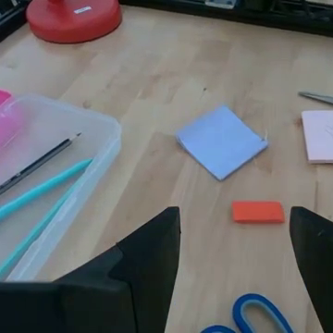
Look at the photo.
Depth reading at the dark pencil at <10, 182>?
29.1 centimeters
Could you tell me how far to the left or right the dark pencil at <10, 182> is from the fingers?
left: 20.5 centimeters
